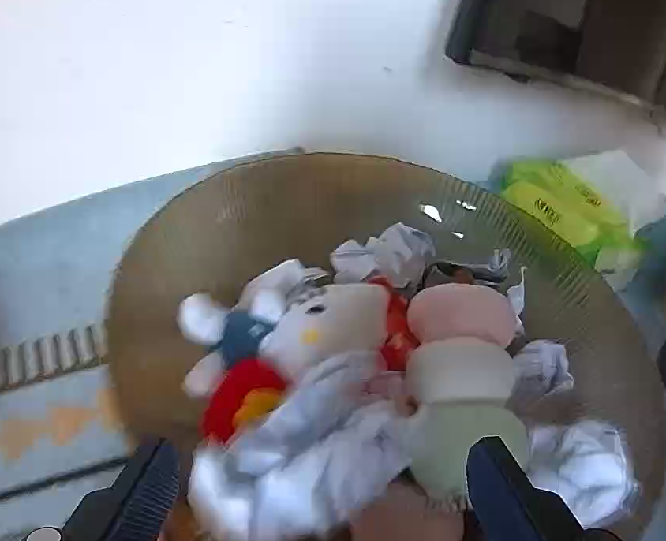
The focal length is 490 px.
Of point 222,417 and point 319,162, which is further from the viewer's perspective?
point 319,162

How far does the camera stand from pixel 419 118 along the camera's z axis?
0.389m

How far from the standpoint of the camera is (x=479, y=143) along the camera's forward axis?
44.5 cm

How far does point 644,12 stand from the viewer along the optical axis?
0.280 m

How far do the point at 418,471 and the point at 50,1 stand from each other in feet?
0.948

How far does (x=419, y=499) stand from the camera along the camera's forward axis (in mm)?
172

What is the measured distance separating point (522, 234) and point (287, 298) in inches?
6.69

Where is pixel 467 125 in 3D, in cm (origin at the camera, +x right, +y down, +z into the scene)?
(12.4, -13.5, 42.3)

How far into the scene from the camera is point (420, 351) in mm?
212

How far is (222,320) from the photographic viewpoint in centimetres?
20.0

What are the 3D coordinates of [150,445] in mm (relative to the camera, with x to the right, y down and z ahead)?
(-40, 37, 95)

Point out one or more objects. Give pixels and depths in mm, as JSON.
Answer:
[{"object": "round woven bowl", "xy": [198, 248], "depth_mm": 243}, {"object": "blurred crumpled paper ball", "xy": [293, 476], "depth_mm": 131}, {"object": "green tissue pack", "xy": [569, 208], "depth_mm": 385}]

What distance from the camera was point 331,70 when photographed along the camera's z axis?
12.59 inches

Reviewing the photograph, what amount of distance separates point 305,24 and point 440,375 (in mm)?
231

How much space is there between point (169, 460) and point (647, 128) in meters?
0.761

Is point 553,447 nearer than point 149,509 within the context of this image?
No

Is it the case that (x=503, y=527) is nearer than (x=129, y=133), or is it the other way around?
(x=503, y=527)

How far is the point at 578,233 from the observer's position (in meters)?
0.369
